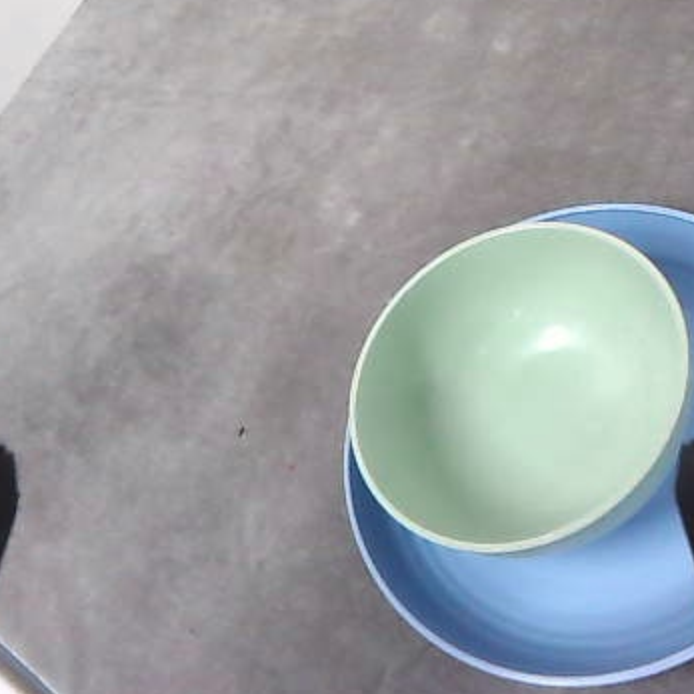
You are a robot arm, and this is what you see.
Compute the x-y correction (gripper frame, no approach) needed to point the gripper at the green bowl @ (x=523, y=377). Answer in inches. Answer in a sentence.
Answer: The in-plane displacement from the gripper axis to the green bowl @ (x=523, y=377) amounts to 3.1 in to the right and 4.8 in down.
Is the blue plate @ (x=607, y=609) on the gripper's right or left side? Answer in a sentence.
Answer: Compared with the jaws, the blue plate @ (x=607, y=609) is off to the right.
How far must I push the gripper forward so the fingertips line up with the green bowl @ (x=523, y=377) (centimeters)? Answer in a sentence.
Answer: Ignoring sideways offset, the green bowl @ (x=523, y=377) is ahead of the fingertips along the tool axis by 24.8 cm.
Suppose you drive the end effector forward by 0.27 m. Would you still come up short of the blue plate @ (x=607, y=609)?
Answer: No.
